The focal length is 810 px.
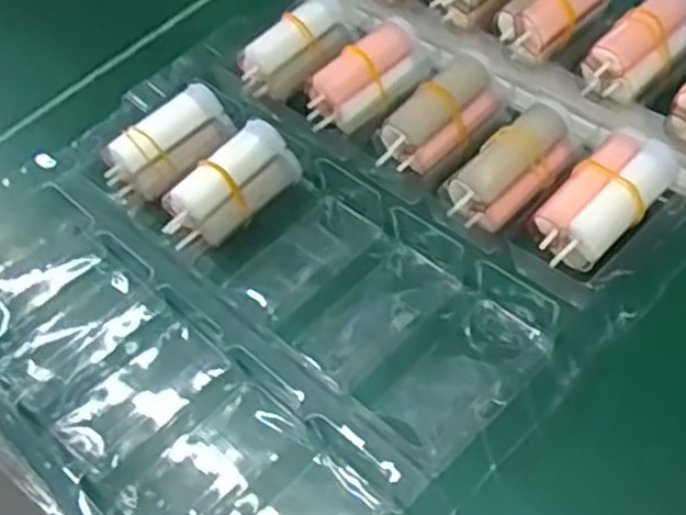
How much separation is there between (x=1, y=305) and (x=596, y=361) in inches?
10.64

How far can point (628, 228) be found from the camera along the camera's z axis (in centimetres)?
34.0

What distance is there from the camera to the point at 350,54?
42.1cm

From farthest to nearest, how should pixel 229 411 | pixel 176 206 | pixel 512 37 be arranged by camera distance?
pixel 512 37 → pixel 176 206 → pixel 229 411

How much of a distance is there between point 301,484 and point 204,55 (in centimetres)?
25.0

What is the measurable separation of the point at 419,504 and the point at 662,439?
0.101m

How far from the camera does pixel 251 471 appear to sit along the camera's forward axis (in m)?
0.326

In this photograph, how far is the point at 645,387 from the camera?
0.320m

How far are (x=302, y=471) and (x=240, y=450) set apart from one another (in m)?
0.029

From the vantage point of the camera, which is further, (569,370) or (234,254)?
(234,254)

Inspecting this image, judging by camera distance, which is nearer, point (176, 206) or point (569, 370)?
point (569, 370)

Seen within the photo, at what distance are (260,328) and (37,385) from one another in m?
0.101

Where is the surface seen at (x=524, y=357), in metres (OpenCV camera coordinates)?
(0.075, 0.041, 0.331)

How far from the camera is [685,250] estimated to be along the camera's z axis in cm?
34.8

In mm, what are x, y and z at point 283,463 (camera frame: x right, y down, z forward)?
(-24, 84, 325)

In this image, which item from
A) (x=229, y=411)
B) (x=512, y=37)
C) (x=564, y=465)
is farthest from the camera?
(x=512, y=37)

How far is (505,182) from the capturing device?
14.16 inches

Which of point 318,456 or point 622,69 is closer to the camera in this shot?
point 318,456

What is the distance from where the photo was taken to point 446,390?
0.330m

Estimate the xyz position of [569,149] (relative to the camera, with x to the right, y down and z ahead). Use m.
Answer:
(0.104, -0.049, 0.372)

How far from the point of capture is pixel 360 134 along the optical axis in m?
0.420

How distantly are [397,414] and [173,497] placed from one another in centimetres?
9.7

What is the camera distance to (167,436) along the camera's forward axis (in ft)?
1.124
